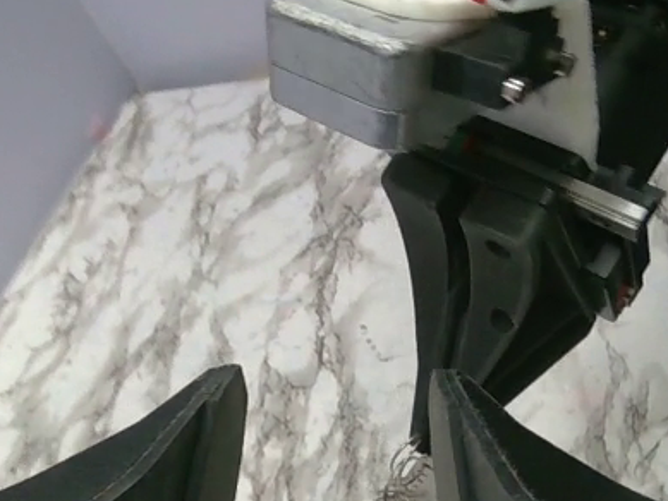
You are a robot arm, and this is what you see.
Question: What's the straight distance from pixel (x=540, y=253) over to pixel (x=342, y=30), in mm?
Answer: 77 mm

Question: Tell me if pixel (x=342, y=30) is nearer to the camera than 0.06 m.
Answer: No

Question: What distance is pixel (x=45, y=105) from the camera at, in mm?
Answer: 830 mm

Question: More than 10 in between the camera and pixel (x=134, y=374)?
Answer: Yes

